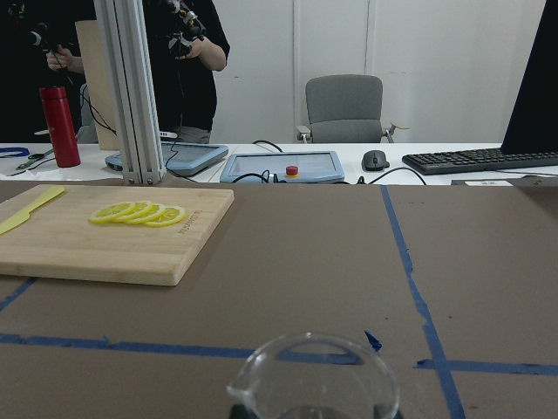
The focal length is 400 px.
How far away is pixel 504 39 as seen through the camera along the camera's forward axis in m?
2.274

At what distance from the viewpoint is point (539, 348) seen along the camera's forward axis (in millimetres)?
317

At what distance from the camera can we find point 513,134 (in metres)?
0.668

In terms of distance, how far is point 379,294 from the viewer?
0.388 meters

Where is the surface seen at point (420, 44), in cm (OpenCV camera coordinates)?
(81.0, -94.5, 232.1)

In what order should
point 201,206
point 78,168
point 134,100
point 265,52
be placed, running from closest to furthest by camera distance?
point 201,206 → point 134,100 → point 78,168 → point 265,52

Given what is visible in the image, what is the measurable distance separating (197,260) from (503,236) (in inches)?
14.47

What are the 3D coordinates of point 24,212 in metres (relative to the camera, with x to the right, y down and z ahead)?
(-0.343, 0.006, 0.541)

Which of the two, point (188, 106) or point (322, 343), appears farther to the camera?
point (188, 106)

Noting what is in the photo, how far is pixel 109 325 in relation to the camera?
0.357m

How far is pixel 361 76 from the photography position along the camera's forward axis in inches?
88.61

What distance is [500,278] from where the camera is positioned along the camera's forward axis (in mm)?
409

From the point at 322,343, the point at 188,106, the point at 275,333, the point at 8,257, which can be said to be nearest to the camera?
the point at 322,343

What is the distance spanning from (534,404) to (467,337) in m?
0.069

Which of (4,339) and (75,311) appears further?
(75,311)

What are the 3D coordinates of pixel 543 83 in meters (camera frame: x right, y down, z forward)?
(0.401, -0.190, 0.610)

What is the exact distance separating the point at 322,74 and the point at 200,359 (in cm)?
232.9

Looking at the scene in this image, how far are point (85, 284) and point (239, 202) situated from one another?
0.258 meters

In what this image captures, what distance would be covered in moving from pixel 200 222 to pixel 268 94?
6.950 feet

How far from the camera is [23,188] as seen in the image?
27.45 inches

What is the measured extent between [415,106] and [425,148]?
134.2 cm

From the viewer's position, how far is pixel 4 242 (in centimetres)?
47.0
